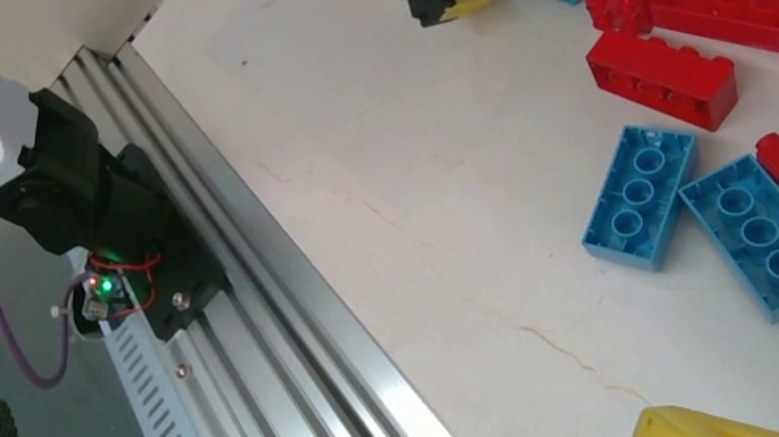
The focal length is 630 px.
**Question:** Picture a shutter sliding down over the image from the top. Which gets covered first: the bright red rectangular plastic brick at (740, 2) or the red lego at (690, 88)?
**Answer:** The bright red rectangular plastic brick.

**Question:** From the camera's view, to sweep the red lego at (690, 88) away from the gripper, do you sweep to the right?
**Answer:** Yes.

